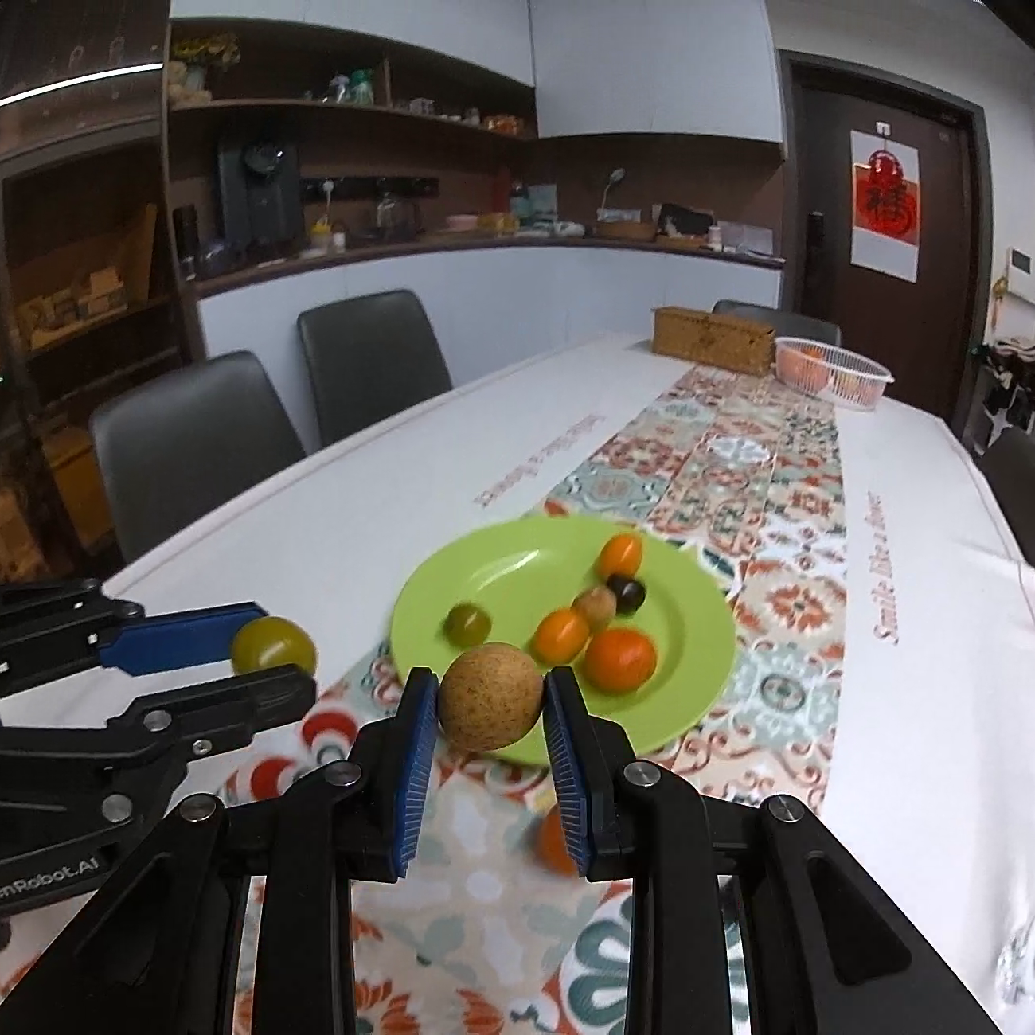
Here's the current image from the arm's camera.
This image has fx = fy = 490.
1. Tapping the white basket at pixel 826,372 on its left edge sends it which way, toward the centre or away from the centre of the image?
away from the centre
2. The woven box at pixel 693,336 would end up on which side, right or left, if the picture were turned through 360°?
right
